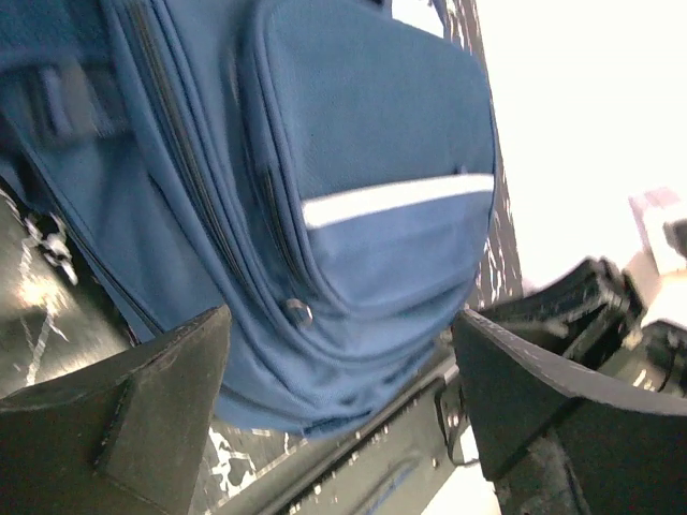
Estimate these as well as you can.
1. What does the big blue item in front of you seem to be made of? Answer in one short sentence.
It seems to be made of woven fabric.
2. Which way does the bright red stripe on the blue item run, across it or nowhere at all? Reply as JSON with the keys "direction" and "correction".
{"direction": "across it", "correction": "The stripe is white, not bright red."}
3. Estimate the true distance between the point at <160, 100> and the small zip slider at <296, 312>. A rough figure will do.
roughly 4 inches
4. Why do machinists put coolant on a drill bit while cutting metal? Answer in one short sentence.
It carries away heat and reduces friction, so the bit stays sharp longer.
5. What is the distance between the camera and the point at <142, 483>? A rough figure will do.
roughly 3 inches
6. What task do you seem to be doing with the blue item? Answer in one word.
Zipping
